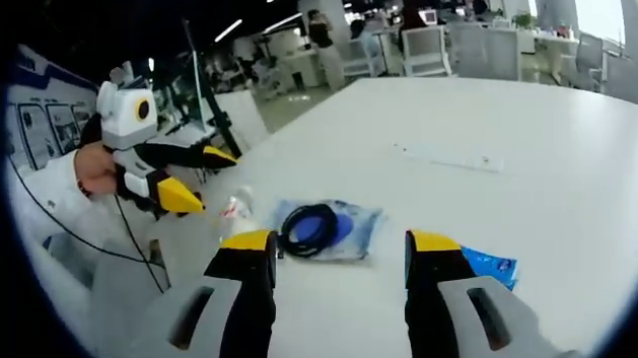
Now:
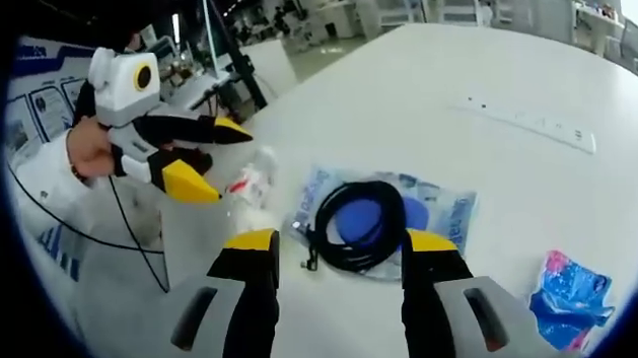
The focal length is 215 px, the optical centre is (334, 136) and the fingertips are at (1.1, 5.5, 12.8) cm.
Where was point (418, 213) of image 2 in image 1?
[345, 222]
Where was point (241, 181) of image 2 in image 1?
[229, 208]
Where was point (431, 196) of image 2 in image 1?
[355, 212]
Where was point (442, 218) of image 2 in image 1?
[361, 225]
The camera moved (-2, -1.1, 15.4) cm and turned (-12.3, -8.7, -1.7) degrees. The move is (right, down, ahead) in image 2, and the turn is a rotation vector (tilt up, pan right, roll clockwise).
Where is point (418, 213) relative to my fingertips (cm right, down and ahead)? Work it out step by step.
Match in image 1: (345, 222)
Lens distortion: too large to triangulate
Depth ≈ 20.8 cm
Right of the camera ≈ 9.0 cm
Down from the camera ≈ 8.3 cm
Offset = (right, down, depth) − fingertips = (9.0, 8.3, 20.8) − (1.1, 5.5, 12.8) = (7.9, 2.8, 8.0) cm
Between the fingers? no
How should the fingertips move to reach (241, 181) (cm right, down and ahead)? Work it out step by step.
Match in image 1: (229, 208)
Lens distortion: too large to triangulate
Depth ≈ 27.8 cm
Right of the camera ≈ -13.0 cm
Down from the camera ≈ 6.3 cm
Offset = (right, down, depth) − fingertips = (-13.0, 6.3, 27.8) − (1.1, 5.5, 12.8) = (-14.1, 0.8, 15.0) cm
Between the fingers? no
